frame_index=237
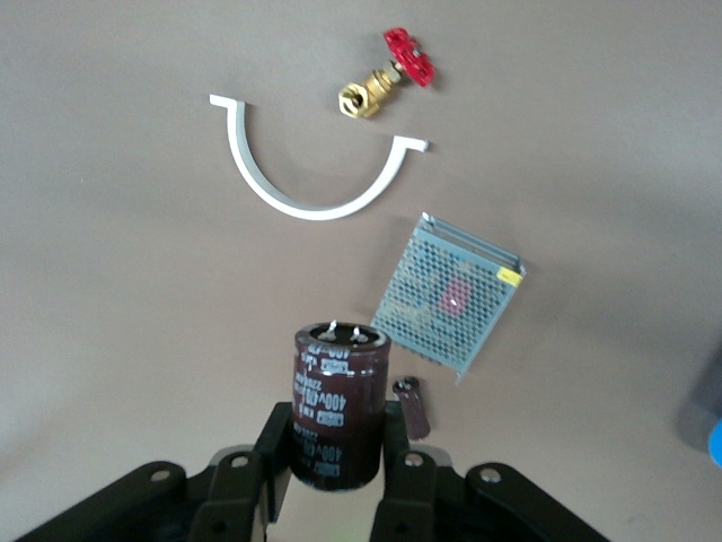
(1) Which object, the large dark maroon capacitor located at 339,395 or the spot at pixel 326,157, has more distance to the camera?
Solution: the spot at pixel 326,157
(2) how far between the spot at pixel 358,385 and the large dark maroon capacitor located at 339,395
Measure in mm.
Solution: 6 mm
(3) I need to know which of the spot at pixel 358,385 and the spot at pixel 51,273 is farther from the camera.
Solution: the spot at pixel 51,273
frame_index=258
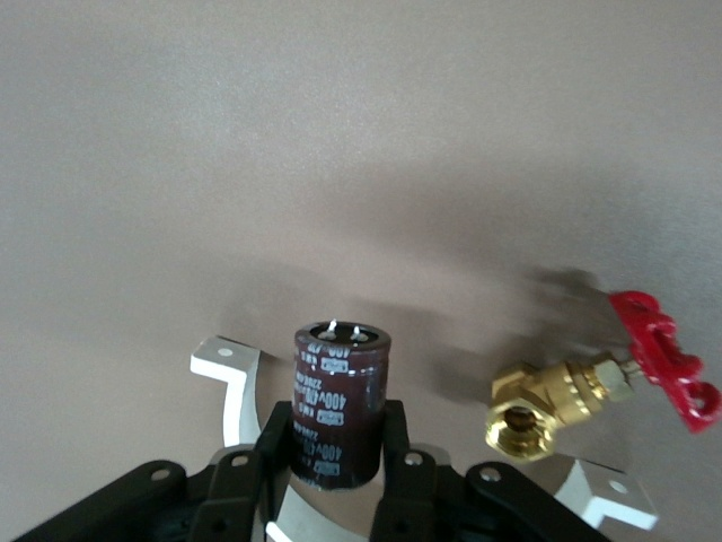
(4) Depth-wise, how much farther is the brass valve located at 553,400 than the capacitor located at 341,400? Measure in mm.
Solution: 33 mm
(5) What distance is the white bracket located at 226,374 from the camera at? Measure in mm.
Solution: 185 mm
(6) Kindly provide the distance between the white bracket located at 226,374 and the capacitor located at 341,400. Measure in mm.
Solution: 77 mm
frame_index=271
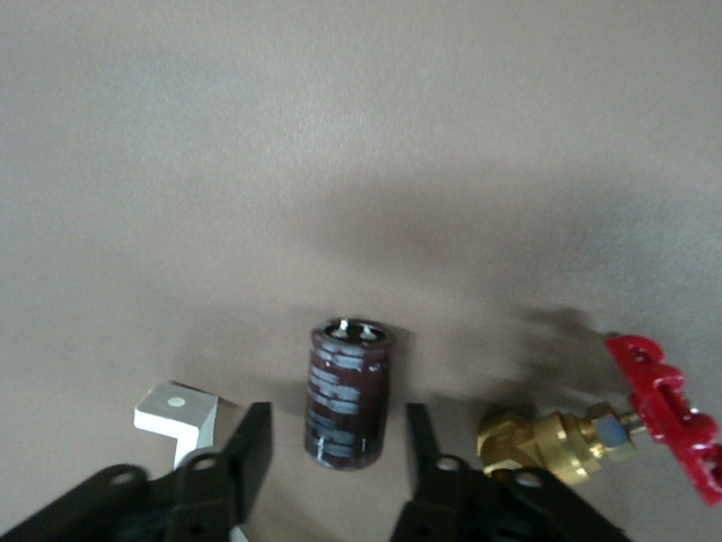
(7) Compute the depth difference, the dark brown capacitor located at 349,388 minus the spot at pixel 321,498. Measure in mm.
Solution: -42 mm
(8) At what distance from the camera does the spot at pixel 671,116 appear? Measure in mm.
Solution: 141 mm
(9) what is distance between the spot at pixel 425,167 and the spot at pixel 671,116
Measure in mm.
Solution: 81 mm
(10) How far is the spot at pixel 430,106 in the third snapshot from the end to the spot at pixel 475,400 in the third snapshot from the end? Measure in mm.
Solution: 298 mm
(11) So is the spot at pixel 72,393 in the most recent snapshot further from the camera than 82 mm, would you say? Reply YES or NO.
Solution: YES
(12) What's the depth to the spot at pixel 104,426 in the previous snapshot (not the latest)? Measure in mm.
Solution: 231 mm
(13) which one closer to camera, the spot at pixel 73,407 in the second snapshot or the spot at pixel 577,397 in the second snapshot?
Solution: the spot at pixel 577,397 in the second snapshot
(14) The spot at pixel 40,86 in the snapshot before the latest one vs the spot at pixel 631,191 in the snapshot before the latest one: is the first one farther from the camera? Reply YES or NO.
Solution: YES
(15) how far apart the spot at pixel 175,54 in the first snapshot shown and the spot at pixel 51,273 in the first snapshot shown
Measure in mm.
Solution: 314 mm
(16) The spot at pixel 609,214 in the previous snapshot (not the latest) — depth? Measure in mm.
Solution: 169 mm
